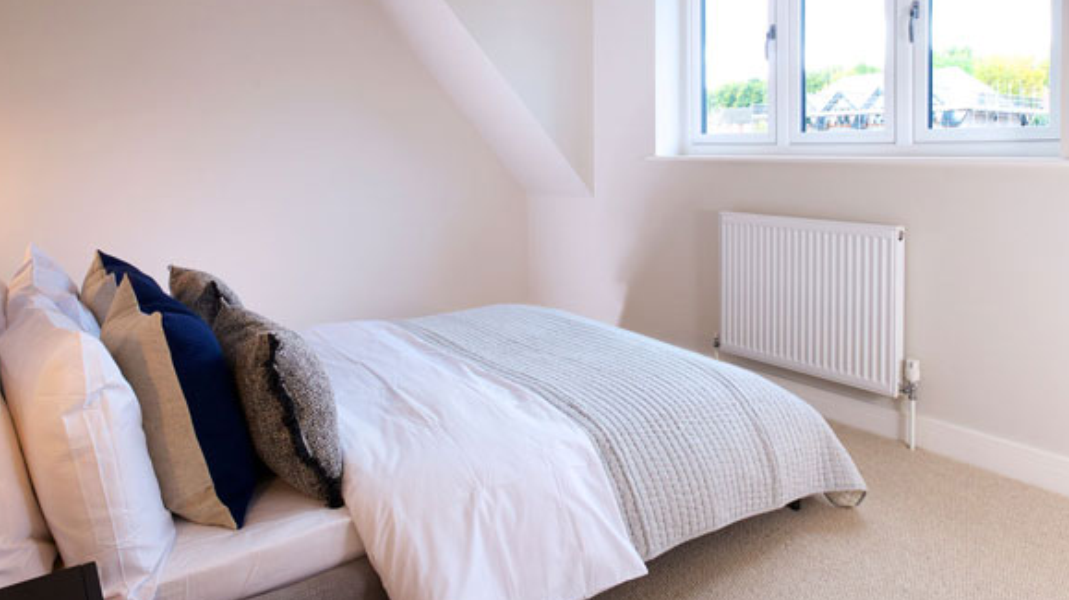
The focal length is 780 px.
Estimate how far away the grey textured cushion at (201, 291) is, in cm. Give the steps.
Opposite edges: (169, 268), (243, 307)
Physical span ~ 21.8 cm
Span in the image = sqrt((243 - 169)**2 + (307 - 268)**2) = 84 px
Depth = focal length * physical span / span in the image = 780 * 21.8 / 84 = 202.4 cm
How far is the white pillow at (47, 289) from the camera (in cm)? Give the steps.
Opposite edges: (4, 310), (99, 327)
Physical span ~ 23.2 cm
Span in the image = sqrt((99 - 4)**2 + (327 - 310)**2) = 97 px
Depth = focal length * physical span / span in the image = 780 * 23.2 / 97 = 186.6 cm
